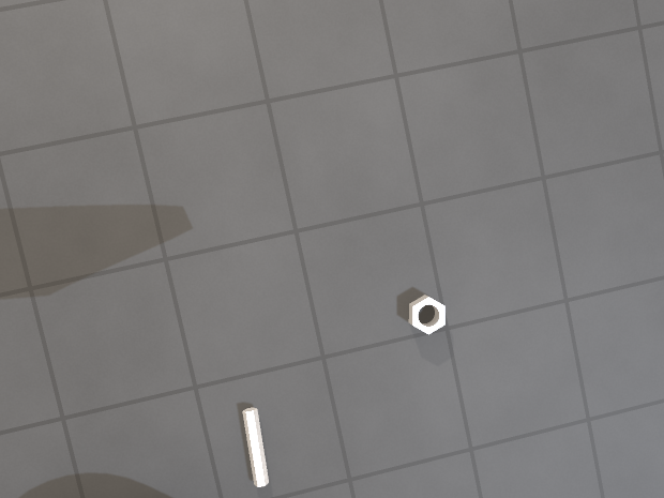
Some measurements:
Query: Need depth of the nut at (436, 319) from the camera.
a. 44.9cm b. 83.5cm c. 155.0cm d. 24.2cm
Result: d
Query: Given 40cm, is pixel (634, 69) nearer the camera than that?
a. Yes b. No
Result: a
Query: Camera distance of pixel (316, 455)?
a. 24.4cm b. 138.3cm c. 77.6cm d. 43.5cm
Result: a
